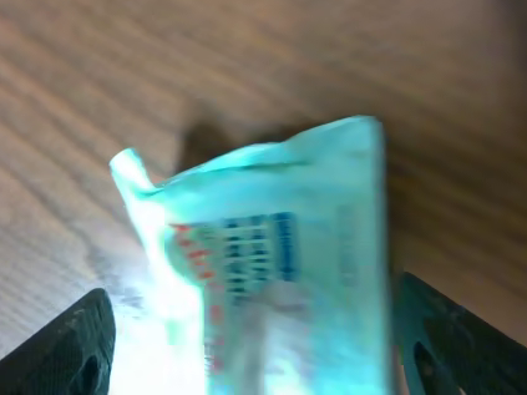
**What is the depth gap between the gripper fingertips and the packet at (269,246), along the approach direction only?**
About 0.9 inches.

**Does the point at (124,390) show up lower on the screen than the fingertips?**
Yes.

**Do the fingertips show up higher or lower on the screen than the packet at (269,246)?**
Lower.

